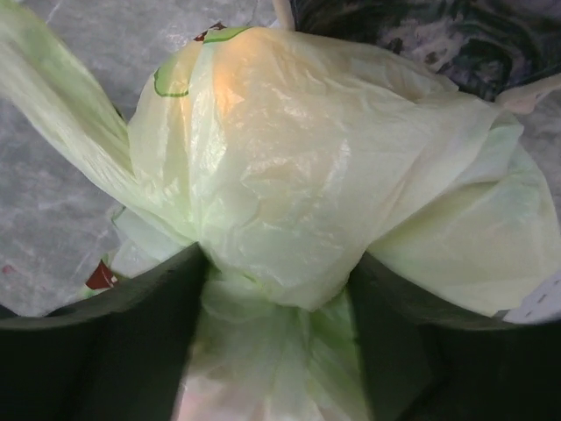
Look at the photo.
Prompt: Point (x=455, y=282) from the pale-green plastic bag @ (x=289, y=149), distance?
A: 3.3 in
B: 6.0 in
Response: A

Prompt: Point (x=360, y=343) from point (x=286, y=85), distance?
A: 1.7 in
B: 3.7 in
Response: B

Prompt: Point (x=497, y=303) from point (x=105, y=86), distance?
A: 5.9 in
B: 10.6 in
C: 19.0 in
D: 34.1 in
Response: B

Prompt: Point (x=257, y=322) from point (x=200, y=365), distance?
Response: 1.0 in

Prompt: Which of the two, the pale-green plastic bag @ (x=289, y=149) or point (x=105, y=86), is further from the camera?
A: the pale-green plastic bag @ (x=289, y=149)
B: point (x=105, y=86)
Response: B

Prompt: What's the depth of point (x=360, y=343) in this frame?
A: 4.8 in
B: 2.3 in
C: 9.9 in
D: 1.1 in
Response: A

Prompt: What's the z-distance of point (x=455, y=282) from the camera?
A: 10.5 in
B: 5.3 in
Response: B

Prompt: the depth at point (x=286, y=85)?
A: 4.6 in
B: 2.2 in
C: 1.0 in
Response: A

